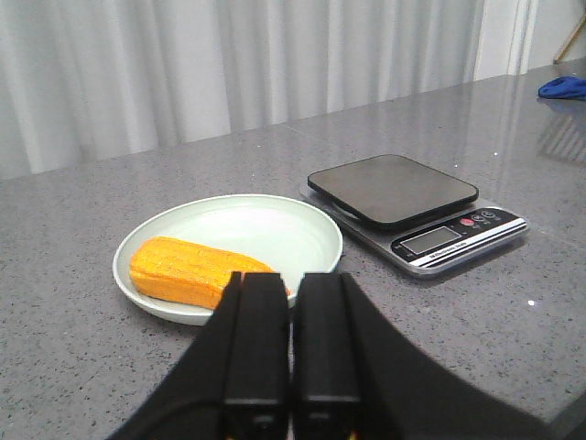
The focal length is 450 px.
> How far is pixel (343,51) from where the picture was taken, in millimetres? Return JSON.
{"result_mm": 893}
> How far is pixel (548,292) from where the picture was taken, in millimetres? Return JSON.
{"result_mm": 362}
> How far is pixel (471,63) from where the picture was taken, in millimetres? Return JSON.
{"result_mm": 1114}
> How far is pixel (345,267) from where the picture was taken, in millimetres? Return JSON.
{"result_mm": 403}
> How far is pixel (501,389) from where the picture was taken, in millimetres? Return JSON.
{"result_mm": 280}
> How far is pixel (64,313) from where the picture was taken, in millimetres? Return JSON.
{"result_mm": 368}
